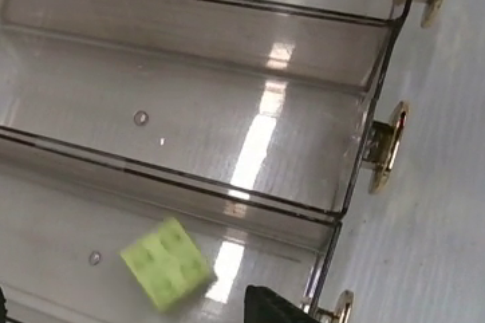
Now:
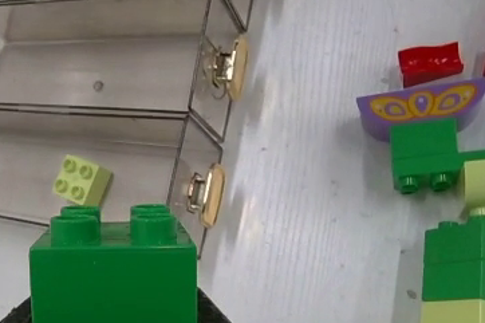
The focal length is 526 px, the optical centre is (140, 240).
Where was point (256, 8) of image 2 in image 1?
[390, 58]
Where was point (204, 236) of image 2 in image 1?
out of view
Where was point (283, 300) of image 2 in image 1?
out of view
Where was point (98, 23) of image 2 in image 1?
[160, 30]
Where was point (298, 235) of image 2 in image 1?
out of view
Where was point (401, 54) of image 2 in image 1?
out of view
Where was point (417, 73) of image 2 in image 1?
out of view
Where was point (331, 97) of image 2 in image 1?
out of view
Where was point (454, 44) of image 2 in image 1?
out of view
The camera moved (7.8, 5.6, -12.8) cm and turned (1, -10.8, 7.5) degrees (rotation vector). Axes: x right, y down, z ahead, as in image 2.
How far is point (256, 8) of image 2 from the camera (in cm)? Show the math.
Same point in image 1: (390, 58)
Lens distortion: small
Corrected for the turn = (390, 58) rotated by (-1, 10.8, -7.5) degrees = (493, 7)
Disparity in x = 493 - 256 = 237 px
Pixels from centre = 493 - 140 = 353 px
Depth = (focal length × move right - pixels from centre × move ahead) / disparity = (526 × 7.8 - 353 × (-12.8)) / 237 = (4102.8 - (-4518.4)) / 237 = 8621.2 / 237 = 36.4 cm
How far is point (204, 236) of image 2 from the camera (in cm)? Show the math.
Same point in image 1: out of view, so can't triangulate
Depth by eye ≈ 35.3 cm
